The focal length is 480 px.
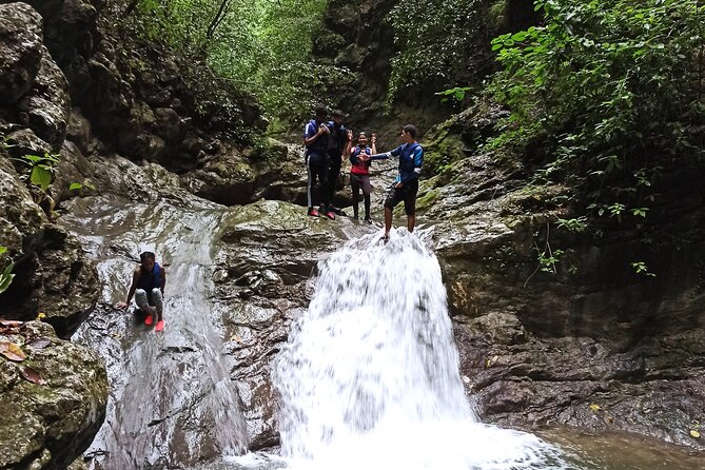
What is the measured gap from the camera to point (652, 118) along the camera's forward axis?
6617 millimetres

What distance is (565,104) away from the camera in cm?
789

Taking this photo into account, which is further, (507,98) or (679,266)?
(507,98)

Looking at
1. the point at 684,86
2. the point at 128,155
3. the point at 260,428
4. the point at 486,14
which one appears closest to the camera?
the point at 260,428

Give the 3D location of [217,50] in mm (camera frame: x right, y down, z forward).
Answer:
(-4041, -5541, 14320)

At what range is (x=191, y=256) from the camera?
7805 mm

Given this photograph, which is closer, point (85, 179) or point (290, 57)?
point (85, 179)

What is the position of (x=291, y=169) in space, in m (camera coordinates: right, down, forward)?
(-1.80, -1.94, 14.08)

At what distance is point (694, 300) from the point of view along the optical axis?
679 centimetres

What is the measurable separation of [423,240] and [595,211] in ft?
8.74

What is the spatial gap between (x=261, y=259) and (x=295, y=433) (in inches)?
117

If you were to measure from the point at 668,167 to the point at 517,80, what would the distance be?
10.8ft

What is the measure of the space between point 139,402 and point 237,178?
8.47 m

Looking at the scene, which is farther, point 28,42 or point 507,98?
point 507,98

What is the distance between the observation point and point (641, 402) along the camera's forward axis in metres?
6.31

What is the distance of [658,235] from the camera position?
23.2ft

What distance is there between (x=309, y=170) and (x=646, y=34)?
216 inches

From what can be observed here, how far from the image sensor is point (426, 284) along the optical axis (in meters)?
7.26

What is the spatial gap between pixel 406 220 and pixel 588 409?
510 cm

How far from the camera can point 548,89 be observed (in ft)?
25.8

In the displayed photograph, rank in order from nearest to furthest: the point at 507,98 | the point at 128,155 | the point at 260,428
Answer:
the point at 260,428
the point at 507,98
the point at 128,155

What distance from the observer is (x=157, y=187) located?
1149cm

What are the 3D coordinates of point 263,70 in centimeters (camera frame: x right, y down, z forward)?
(-290, -541, 1567)
